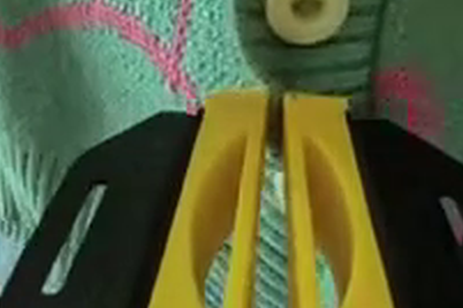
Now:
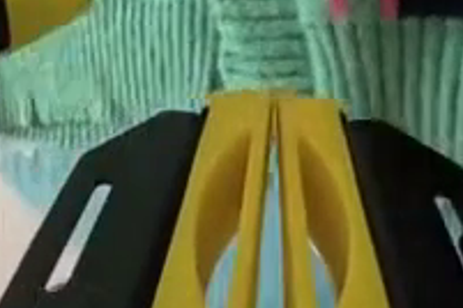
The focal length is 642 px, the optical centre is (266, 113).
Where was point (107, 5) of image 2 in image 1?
hidden
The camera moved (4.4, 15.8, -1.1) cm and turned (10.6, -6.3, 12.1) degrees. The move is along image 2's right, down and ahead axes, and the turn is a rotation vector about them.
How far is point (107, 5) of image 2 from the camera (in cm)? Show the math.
Same point in image 1: hidden, so can't triangulate
Depth ≈ 30.3 cm
